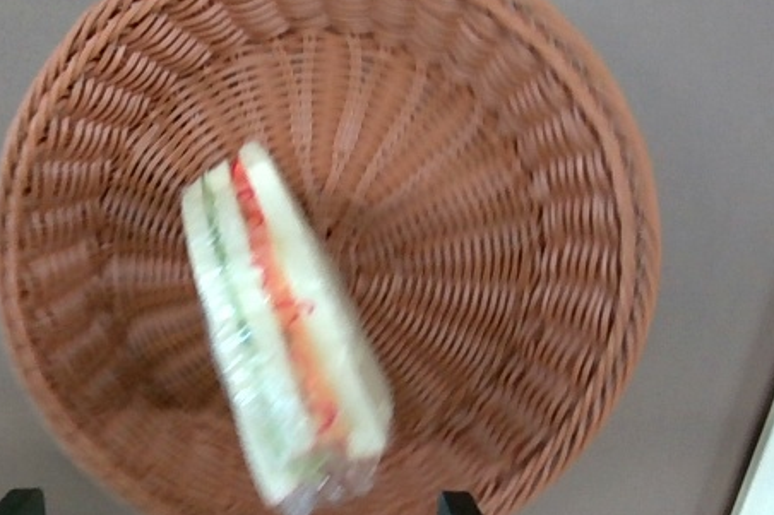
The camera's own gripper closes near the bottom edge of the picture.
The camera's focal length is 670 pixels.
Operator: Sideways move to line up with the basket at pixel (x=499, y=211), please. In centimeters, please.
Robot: right 11.1 centimetres
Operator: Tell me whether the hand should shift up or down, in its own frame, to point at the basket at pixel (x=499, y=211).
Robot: up
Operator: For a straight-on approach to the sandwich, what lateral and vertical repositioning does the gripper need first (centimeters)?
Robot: right 0.7 centimetres, up 1.9 centimetres
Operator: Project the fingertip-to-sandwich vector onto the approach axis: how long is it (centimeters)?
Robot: around 9.8 centimetres
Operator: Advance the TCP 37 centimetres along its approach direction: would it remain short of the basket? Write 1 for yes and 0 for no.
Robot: 0
